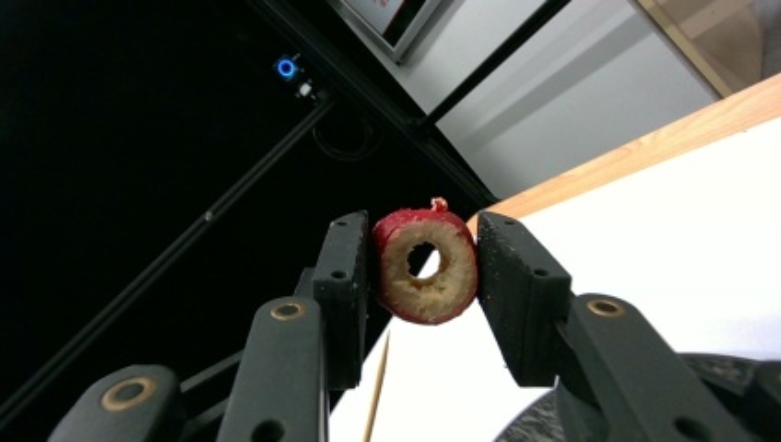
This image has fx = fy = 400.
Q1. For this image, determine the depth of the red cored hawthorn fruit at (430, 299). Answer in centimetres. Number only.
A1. 11.0

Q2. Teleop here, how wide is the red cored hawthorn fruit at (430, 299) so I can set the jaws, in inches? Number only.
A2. 1.0

